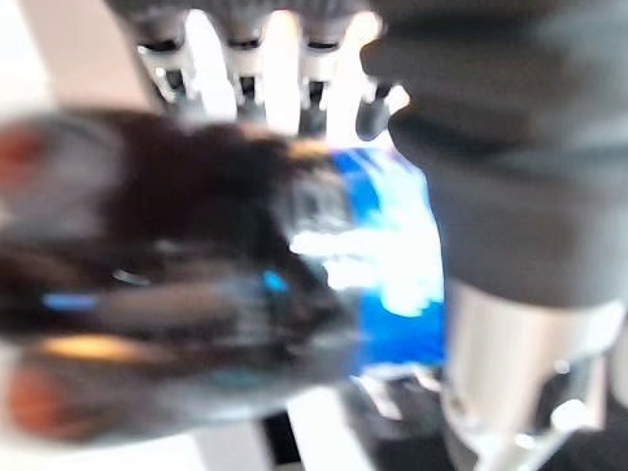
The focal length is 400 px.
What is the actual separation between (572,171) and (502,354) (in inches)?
1.55

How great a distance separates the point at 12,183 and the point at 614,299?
0.386 ft

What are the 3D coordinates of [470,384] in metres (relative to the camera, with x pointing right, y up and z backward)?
(0.034, -0.032, -0.088)

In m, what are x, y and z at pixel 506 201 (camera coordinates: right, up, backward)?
(0.029, 0.005, -0.063)

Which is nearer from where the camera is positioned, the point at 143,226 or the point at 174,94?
the point at 143,226

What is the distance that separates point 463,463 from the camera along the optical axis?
102 mm

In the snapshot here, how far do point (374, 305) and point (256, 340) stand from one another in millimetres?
28

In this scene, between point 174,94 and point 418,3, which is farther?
point 174,94

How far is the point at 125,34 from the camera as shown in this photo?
0.101 m

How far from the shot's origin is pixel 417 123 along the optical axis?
0.069 meters

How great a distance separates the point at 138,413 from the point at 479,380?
7.7 cm

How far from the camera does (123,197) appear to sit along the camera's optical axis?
0.293 ft

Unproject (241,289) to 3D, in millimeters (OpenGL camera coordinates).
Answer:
(-16, -12, -89)

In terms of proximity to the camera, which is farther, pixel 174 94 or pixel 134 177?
pixel 174 94

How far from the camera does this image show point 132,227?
0.287ft

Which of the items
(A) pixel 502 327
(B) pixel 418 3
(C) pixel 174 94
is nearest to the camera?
(B) pixel 418 3

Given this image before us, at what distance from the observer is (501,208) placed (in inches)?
2.54

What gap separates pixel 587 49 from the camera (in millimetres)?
48

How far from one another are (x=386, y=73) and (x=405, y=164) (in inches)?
1.26

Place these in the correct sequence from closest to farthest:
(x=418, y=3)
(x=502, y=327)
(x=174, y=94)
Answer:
(x=418, y=3) → (x=502, y=327) → (x=174, y=94)

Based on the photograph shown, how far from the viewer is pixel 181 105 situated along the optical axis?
0.142 m

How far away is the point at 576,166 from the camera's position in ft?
0.186

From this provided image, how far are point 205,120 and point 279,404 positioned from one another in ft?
0.228
